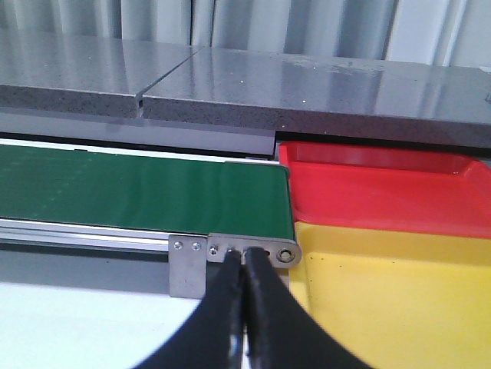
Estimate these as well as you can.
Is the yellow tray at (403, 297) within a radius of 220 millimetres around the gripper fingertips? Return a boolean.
false
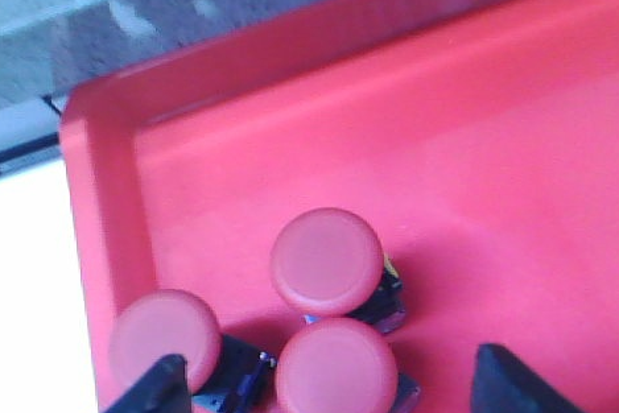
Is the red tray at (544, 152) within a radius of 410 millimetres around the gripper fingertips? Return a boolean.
true
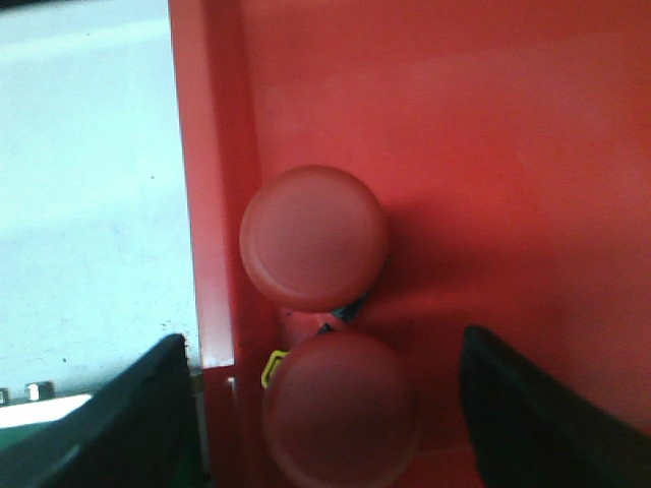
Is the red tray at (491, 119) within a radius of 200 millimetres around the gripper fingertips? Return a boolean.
true
